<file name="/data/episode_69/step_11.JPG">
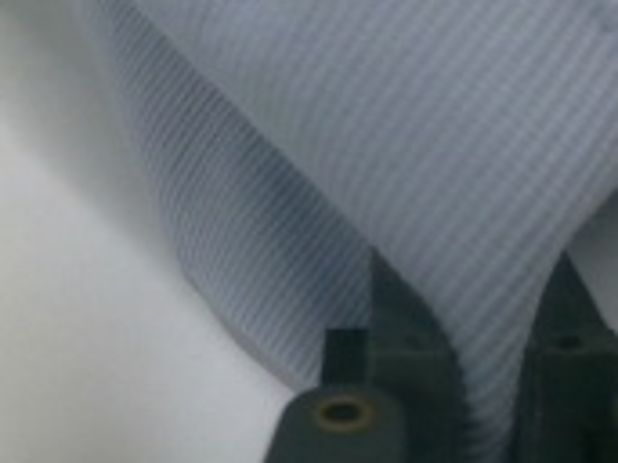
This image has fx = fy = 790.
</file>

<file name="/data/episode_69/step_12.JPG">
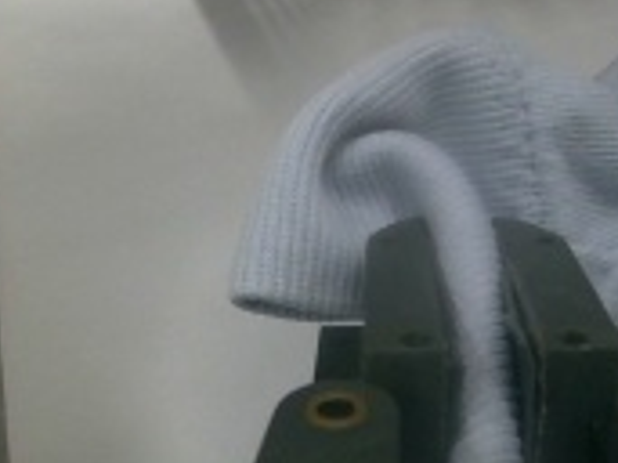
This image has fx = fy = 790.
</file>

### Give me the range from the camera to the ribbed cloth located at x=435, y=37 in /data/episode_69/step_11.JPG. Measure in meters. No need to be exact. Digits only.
0.08

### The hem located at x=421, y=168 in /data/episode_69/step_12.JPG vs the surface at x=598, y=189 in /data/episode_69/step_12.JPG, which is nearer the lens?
hem located at x=421, y=168 in /data/episode_69/step_12.JPG

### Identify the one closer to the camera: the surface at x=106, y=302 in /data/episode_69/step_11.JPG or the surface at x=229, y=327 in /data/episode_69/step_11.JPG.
surface at x=229, y=327 in /data/episode_69/step_11.JPG

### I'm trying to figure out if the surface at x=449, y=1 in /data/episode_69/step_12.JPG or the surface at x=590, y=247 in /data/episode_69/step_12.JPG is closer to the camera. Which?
surface at x=590, y=247 in /data/episode_69/step_12.JPG

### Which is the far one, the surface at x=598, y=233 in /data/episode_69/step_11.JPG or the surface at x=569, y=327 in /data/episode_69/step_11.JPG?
surface at x=598, y=233 in /data/episode_69/step_11.JPG

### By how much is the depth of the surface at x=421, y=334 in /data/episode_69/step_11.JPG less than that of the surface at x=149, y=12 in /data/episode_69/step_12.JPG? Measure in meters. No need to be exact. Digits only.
0.18

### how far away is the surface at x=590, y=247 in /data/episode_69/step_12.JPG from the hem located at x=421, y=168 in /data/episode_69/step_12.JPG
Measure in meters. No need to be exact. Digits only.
0.06

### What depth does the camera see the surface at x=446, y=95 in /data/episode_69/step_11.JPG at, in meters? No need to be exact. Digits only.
0.08

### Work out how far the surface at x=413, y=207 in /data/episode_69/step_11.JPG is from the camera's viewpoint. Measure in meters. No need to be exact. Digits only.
0.08

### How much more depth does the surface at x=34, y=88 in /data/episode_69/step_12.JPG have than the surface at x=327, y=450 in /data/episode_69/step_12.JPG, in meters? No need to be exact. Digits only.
0.17

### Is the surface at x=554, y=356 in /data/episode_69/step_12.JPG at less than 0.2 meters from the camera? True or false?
true

